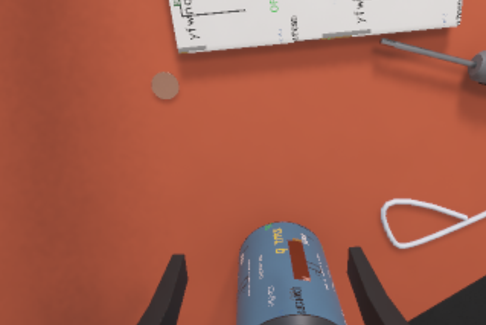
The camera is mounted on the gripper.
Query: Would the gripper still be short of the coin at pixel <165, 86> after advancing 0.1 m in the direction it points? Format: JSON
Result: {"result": true}
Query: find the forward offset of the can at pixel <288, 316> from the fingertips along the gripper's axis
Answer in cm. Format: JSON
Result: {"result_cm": 4.1}
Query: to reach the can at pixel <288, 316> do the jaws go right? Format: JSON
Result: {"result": true}
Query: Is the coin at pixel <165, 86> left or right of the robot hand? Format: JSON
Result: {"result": "left"}
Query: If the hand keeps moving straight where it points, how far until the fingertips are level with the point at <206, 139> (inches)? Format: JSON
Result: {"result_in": 5.7}
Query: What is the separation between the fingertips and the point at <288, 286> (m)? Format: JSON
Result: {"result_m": 0.097}
